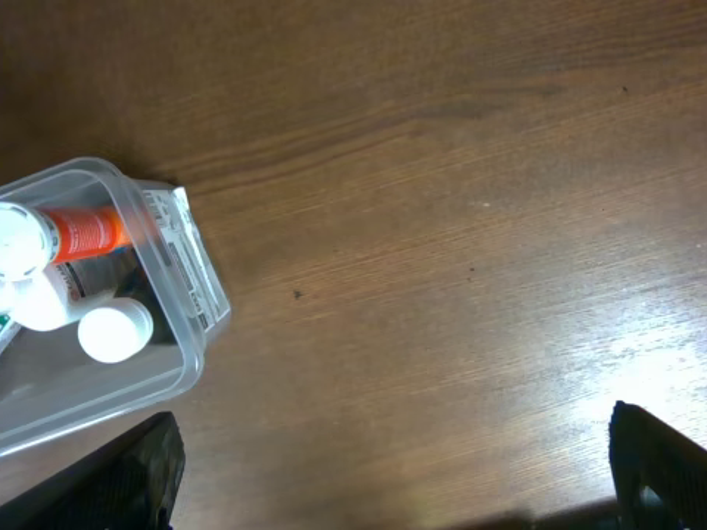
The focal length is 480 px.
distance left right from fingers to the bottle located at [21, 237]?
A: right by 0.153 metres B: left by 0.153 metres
B
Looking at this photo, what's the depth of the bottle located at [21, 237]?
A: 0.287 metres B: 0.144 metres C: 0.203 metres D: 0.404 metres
C
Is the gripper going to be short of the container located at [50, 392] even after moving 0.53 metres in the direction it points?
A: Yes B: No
B
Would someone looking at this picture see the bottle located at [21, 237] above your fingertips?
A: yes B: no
A
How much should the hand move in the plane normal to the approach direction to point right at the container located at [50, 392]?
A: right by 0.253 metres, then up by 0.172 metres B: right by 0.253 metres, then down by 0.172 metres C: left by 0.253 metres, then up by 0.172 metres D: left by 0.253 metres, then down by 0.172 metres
D
